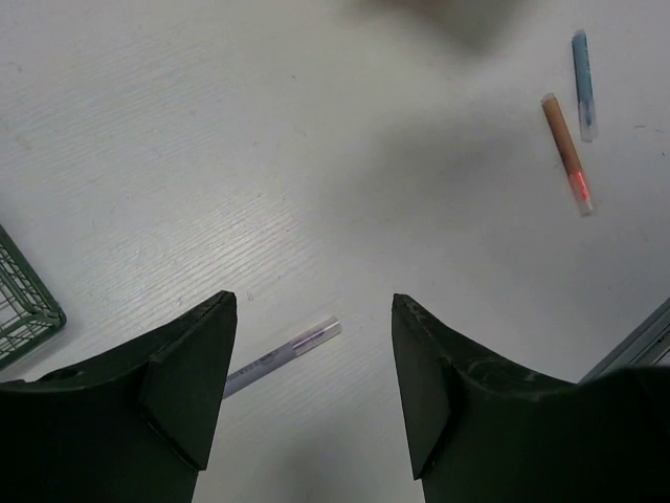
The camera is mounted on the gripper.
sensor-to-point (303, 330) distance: 30 cm.
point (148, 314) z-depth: 28 cm.
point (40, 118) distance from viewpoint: 30 cm.
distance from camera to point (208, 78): 33 cm.
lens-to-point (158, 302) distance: 29 cm.
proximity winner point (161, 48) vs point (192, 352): Point (192, 352).
